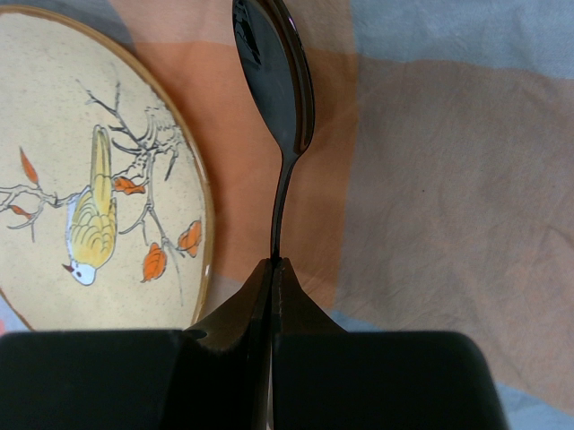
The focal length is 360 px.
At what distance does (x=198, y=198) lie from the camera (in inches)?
6.11

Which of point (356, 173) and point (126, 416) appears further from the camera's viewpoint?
point (356, 173)

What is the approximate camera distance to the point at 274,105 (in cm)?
11.7

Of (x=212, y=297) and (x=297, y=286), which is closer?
(x=297, y=286)

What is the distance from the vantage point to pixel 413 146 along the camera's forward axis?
0.11 meters

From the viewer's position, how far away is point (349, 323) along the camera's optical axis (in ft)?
0.48

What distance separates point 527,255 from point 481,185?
1.00 inches

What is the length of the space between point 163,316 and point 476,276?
0.516ft

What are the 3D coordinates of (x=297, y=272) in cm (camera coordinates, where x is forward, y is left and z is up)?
(15.2, -0.4, -2.4)

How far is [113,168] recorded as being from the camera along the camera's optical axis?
0.593 feet

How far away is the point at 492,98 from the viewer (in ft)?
0.31

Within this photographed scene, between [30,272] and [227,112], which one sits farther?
[30,272]

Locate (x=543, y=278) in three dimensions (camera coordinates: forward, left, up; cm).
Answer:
(10.6, -7.7, -1.8)

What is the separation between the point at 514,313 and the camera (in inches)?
4.46

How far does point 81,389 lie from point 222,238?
13.1cm

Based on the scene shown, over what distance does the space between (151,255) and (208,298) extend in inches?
1.61

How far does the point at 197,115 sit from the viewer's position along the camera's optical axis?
14.4cm

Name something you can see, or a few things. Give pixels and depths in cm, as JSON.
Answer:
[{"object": "plate", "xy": [91, 171], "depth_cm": 18.8}, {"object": "spoon", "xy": [276, 81], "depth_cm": 11.4}]
